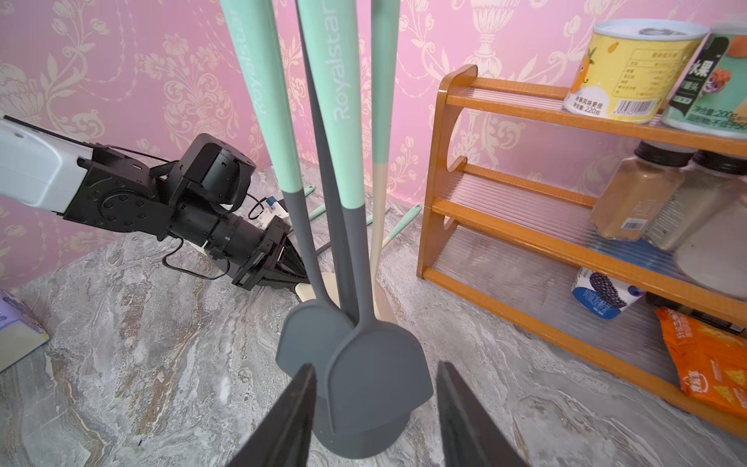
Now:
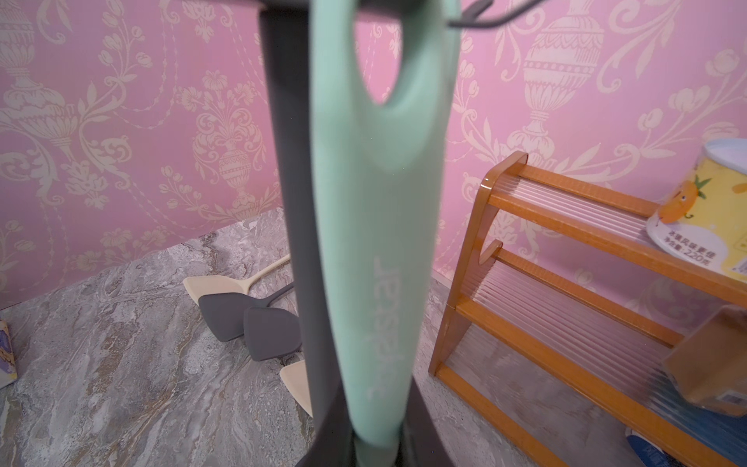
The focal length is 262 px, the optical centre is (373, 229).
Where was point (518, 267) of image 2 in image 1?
[481, 175]
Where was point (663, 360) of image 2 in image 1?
[589, 216]
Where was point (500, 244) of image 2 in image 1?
[465, 159]
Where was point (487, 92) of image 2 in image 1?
[441, 23]
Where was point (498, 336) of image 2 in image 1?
[467, 220]
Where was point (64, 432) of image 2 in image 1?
[110, 367]
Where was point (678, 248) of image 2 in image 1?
[581, 108]
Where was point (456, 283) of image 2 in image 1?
[429, 189]
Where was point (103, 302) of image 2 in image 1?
[109, 271]
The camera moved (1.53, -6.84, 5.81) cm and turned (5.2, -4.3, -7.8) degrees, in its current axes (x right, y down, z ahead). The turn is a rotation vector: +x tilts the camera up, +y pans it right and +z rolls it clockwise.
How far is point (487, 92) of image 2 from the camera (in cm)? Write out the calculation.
Match in image 1: (441, 23)
Lens distortion: small, but non-square pixels can throw off triangulation
Estimated depth ≈ 39.9 cm
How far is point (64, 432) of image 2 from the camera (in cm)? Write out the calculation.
Match in image 1: (110, 367)
Lens distortion: small, but non-square pixels can throw off triangulation
Estimated depth ≈ 32.3 cm
